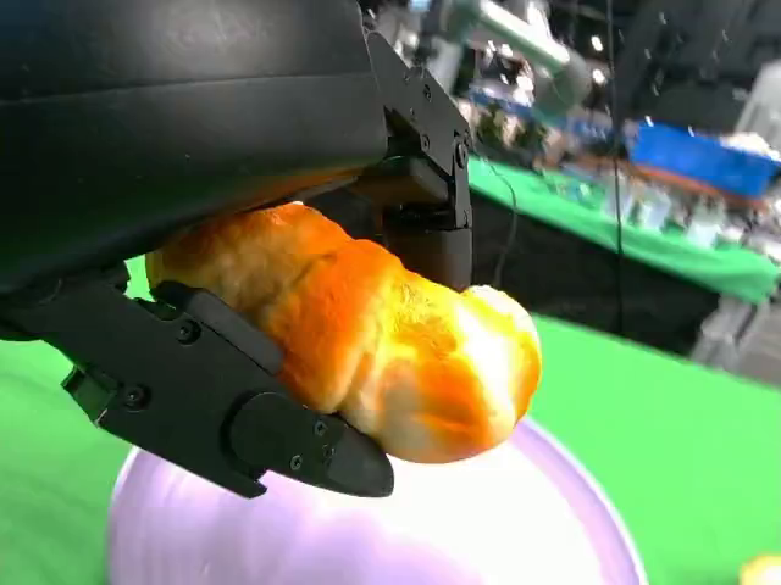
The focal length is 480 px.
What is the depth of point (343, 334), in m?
0.102
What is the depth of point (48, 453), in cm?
18.8
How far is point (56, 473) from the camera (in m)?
0.180
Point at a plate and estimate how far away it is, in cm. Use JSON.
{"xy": [537, 523], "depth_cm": 21.0}
